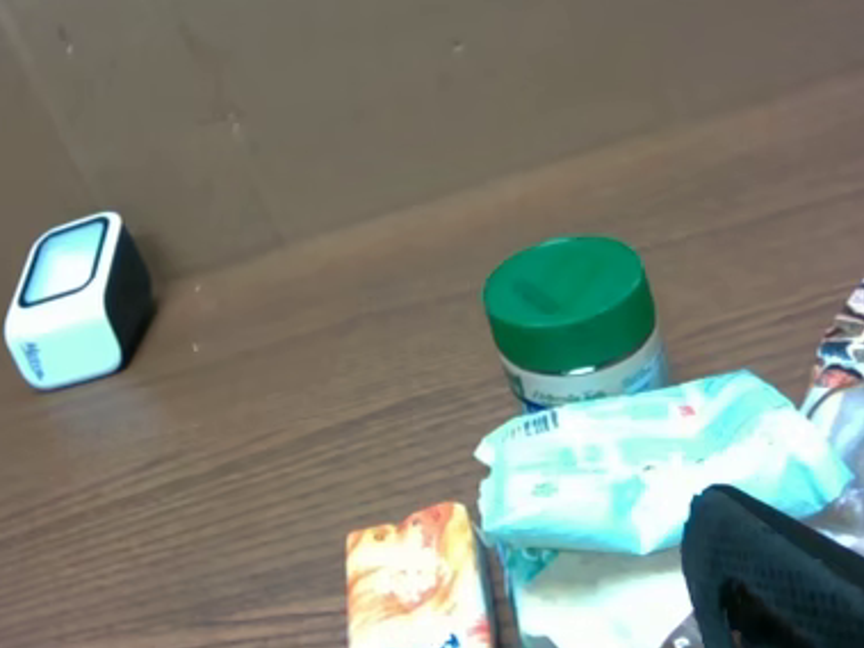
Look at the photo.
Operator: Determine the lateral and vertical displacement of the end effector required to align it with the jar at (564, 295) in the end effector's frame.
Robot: Right 9.0 centimeters, down 6.8 centimeters.
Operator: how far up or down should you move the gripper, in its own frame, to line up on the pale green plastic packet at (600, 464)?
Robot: Down 10.5 centimeters.
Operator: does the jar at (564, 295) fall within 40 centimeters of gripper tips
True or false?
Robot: True.
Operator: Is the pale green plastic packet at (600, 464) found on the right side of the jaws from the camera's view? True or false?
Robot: True.
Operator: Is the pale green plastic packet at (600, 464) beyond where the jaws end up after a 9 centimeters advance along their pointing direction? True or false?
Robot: True.
